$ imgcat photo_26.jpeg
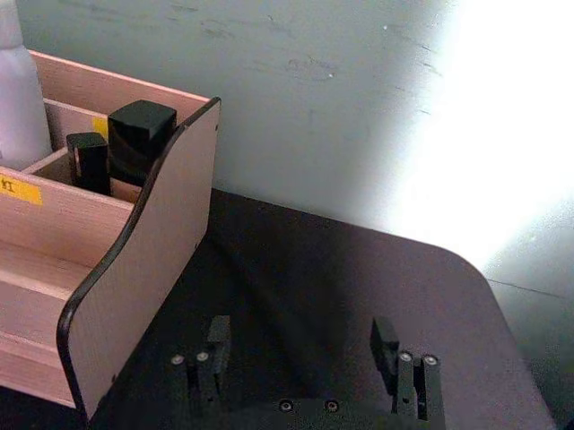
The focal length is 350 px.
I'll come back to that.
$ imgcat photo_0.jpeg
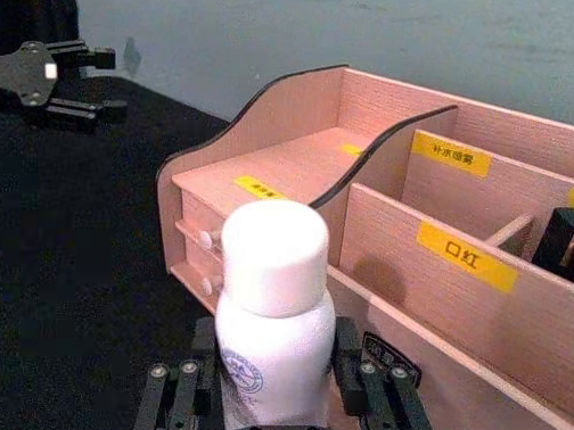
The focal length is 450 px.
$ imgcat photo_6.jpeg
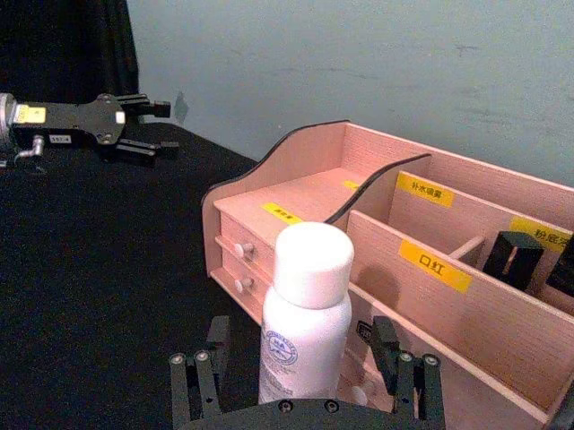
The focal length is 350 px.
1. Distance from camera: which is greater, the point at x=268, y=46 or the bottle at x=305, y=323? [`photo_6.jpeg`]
Between the point at x=268, y=46 and the bottle at x=305, y=323, the greater distance from the camera belongs to the point at x=268, y=46.
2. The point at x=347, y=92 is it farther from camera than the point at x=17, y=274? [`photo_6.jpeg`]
yes
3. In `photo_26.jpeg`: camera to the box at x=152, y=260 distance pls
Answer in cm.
The scene depth at the box at x=152, y=260 is 23.0 cm.
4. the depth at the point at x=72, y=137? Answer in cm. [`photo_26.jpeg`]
From where the picture was taken, the point at x=72, y=137 is about 21.6 cm away.
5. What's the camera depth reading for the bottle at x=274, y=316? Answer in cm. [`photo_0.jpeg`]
From where the picture was taken, the bottle at x=274, y=316 is about 13.5 cm away.
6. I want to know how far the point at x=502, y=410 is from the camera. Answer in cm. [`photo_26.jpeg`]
The estimated depth of the point at x=502, y=410 from the camera is 26.4 cm.
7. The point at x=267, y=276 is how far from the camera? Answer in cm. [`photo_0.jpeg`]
The estimated depth of the point at x=267, y=276 from the camera is 12.7 cm.
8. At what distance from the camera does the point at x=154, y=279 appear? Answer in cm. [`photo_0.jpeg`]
The point at x=154, y=279 appears at a camera distance of 34.3 cm.
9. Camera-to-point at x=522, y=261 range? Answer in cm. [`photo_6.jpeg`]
Judging by eye, the point at x=522, y=261 is 21.0 cm from the camera.
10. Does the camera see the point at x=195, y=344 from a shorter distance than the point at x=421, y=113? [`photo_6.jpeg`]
yes
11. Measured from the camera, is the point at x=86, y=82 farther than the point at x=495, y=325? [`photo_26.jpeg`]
no
